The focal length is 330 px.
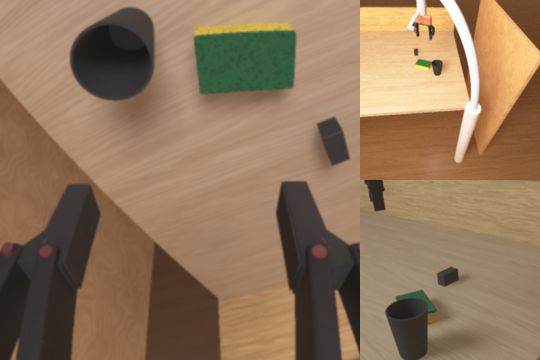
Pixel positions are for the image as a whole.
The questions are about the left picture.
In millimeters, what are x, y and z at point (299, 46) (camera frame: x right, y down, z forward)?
(131, -149, 328)

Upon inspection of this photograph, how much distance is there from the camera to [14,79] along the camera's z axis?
0.368 metres

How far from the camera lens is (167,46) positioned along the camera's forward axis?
1.112ft

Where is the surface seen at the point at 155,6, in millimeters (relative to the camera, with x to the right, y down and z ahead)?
(-28, -179, 308)

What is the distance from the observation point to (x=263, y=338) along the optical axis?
63.2 cm

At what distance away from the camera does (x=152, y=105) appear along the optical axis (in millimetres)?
392

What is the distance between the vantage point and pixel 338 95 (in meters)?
0.366

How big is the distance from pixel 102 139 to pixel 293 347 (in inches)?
21.18

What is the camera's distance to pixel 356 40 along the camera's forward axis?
0.314 m

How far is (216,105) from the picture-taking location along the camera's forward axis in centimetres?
38.8

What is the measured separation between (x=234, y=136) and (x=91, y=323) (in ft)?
1.713

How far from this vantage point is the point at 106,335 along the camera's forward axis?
0.689 meters
